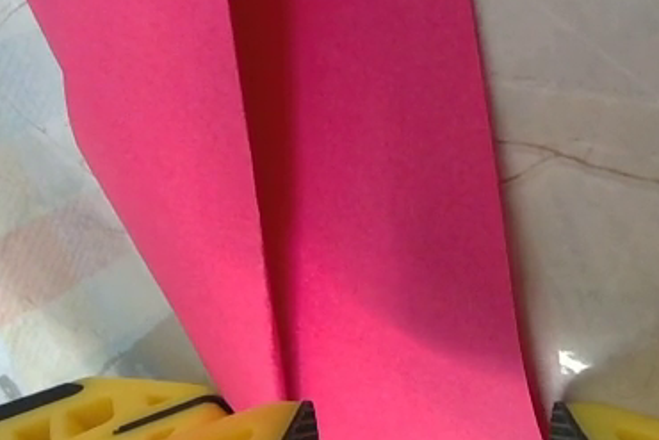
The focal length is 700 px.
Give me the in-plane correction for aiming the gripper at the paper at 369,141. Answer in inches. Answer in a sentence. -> It needs 0.3 inches left and 1.5 inches up.
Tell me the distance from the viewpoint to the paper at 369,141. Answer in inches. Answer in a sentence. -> It's about 3.4 inches away.
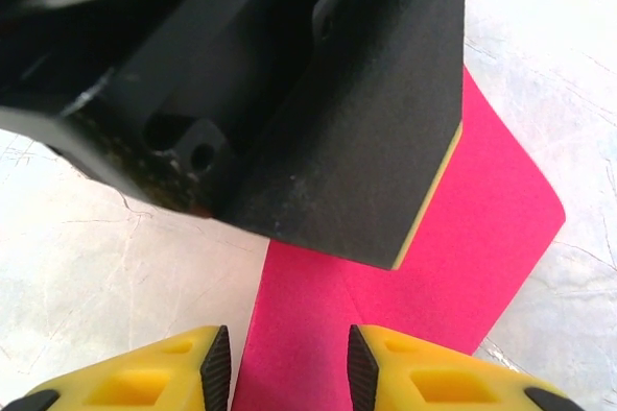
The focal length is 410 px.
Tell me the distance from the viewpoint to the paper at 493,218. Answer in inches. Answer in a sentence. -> It's about 6.1 inches away.
